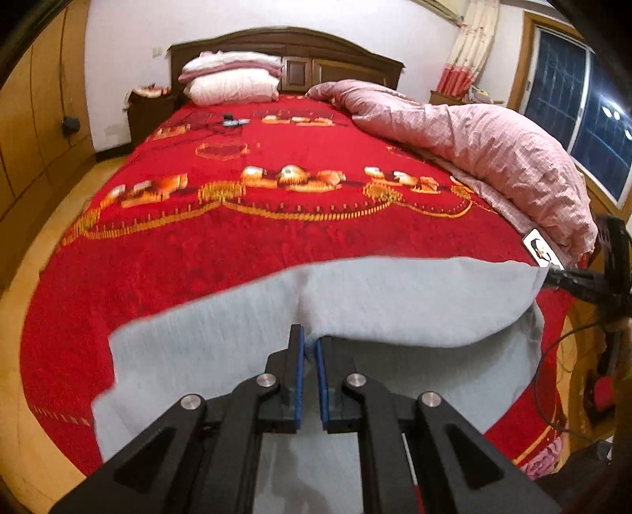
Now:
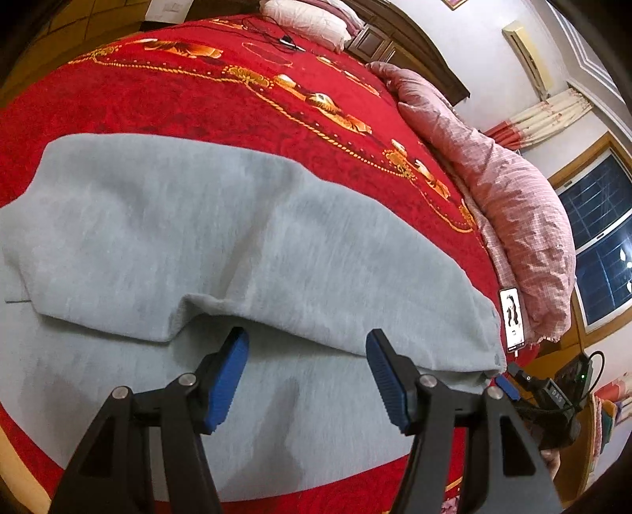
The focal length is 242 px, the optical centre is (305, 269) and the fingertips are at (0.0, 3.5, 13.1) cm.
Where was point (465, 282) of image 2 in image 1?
[478, 269]
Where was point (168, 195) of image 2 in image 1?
[224, 336]
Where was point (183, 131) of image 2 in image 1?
[206, 285]
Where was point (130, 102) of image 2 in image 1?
[150, 277]
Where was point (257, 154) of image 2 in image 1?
[270, 278]
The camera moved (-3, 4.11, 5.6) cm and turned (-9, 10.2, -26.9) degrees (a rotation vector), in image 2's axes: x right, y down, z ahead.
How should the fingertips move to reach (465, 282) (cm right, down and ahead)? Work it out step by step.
Same point in image 1: (478, 269)
Lens distortion: large, but it has little effect on this depth
With the camera's turn undone = (478, 269) rotated by (9, -10.2, 26.9) degrees = (412, 295)
Disparity in x = 412 - 465 = -53 px
Pixels from centre = 412 - 305 = 107 px
Depth = (focal length * move right - pixels from centre * move ahead) / disparity = (242 * (-3) - 107 * 5.6) / (-53) = (-726 - 599.2) / (-53) = -1325.2 / (-53) = 25.0 cm
Right of the camera ~ 19.7 cm
Down from the camera ~ 1.6 cm
Offset = (right, down, depth) - fingertips = (19.7, 1.6, 25.0) - (0.0, 3.5, 13.1) = (19.7, -1.9, 11.9) cm
If I closed now, would that point be between the fingertips? no
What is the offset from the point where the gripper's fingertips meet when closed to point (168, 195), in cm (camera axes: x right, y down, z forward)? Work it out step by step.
Same point in image 1: (224, 336)
Lens distortion: too large to triangulate
Depth by eye ~ 12.8 cm
Right of the camera ~ -8.5 cm
Down from the camera ~ -4.6 cm
Offset = (right, down, depth) - fingertips = (-8.5, -4.6, 12.8) - (0.0, 3.5, 13.1) = (-8.5, -8.1, -0.3) cm
If I closed now, would that point be between the fingertips? no
